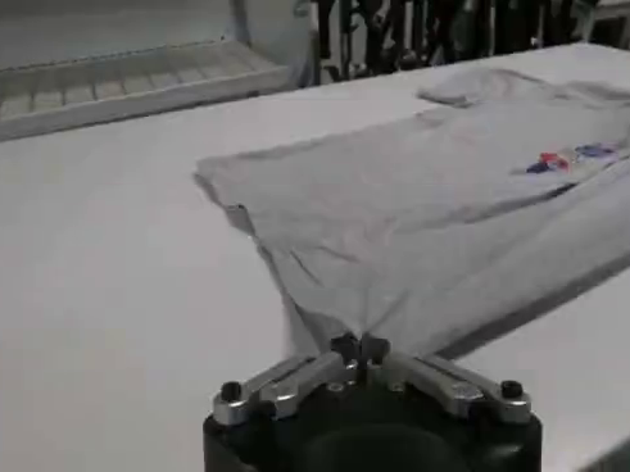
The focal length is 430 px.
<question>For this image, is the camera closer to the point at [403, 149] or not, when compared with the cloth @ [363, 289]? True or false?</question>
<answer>False</answer>
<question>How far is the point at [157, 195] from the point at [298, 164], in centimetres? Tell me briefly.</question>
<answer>About 14.4 cm.</answer>
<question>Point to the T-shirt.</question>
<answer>[459, 207]</answer>
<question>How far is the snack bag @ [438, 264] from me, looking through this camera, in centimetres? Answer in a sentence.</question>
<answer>No snack bag in view, so I can't say.</answer>
